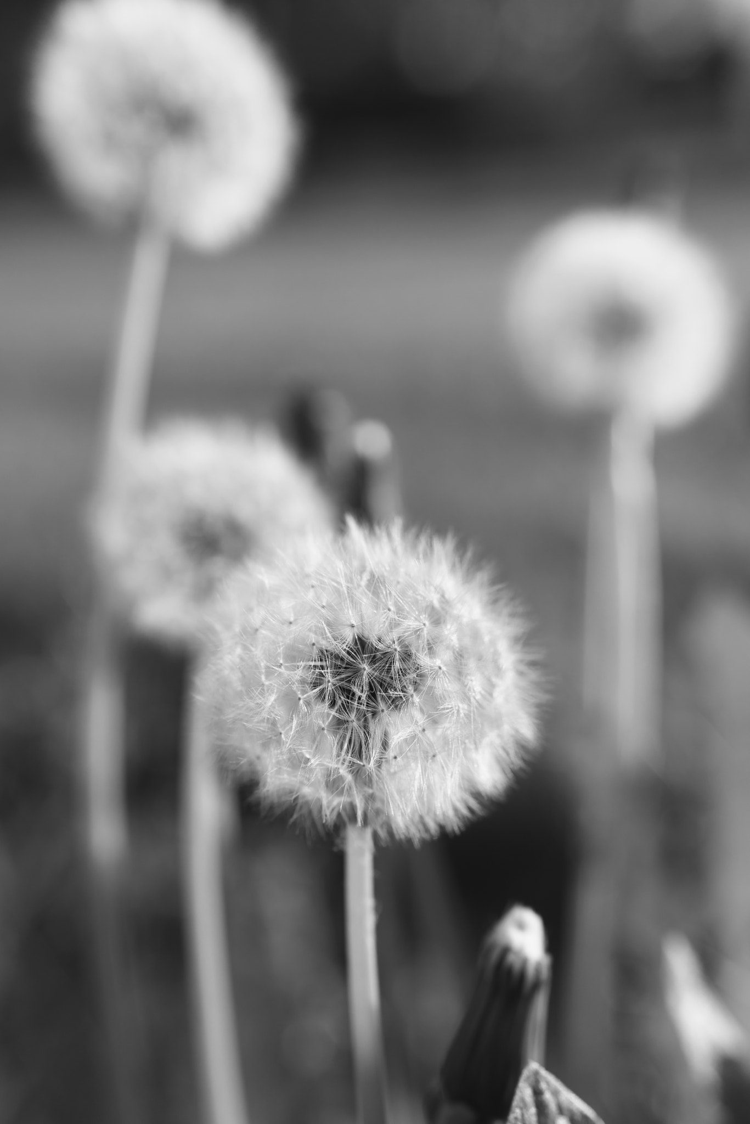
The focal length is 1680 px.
measured distance the seed head center at (365, 686) to the fluffy white sphere at (370, 683) (millimetres): 1
camera range to the blurred dandelion at (642, 379) (millimetres): 349
width of the fluffy white sphere at (370, 683) in scene (millimetres): 42
camera-nearest of the dandelion stem at (616, 748) and the fluffy white sphere at (370, 683): fluffy white sphere
the seed head center at (365, 686) - width (millimetres): 15
